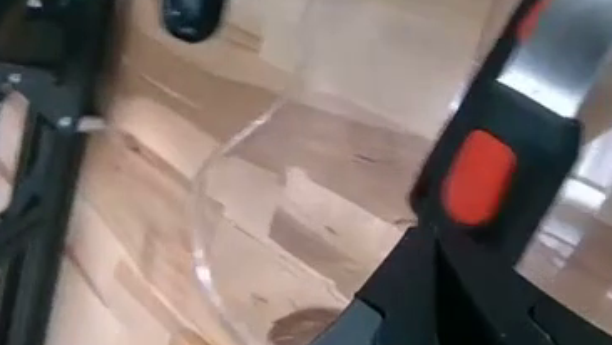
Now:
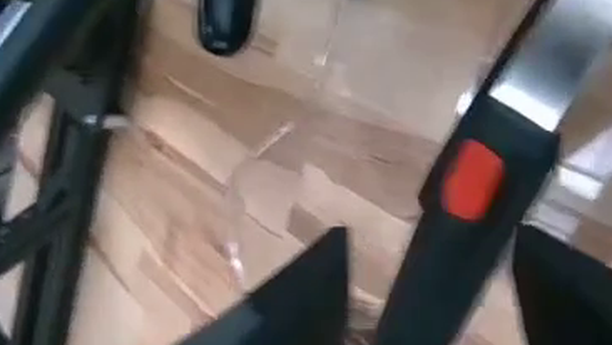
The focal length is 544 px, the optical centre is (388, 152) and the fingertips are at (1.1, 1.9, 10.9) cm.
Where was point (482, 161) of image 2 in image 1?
[491, 155]
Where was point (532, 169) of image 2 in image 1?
[550, 163]
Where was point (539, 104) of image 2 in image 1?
[553, 89]
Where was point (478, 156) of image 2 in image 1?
[486, 150]
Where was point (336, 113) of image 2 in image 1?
[318, 109]
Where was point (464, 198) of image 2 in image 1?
[468, 198]
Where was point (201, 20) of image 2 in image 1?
[166, 5]
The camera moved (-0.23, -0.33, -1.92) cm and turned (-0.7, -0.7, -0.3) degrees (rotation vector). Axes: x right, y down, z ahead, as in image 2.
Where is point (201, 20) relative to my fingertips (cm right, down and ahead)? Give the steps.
Match in image 1: (166, 5)
Lens distortion: small
Corrected for the turn = (166, 5) rotated by (0.7, 0.7, 0.3) degrees = (174, -3)
Disparity in x = 174 − 201 = -27 px
Pixels from centre = 174 − 388 = -214 px
Depth = (focal length × move right − pixels from centre × move ahead) / disparity = (544 × (-0.23) − (-214) × (-1.92)) / (-27) = (-125.12 − 410.88) / (-27) = -536 / (-27) = 19.9 cm
Right of the camera = (x − centre x) × depth / focal length = (201 − 388) × 19.9 / 544 = -6.8 cm
Down from the camera = (y − centre y) × depth / focal length = (20 − 152) × 19.9 / 544 = -4.8 cm
Offset = (right, down, depth) − fingertips = (-6.8, -4.8, 19.9) − (1.1, 1.9, 10.9) = (-7.9, -6.7, 9.0) cm
Between the fingers? no
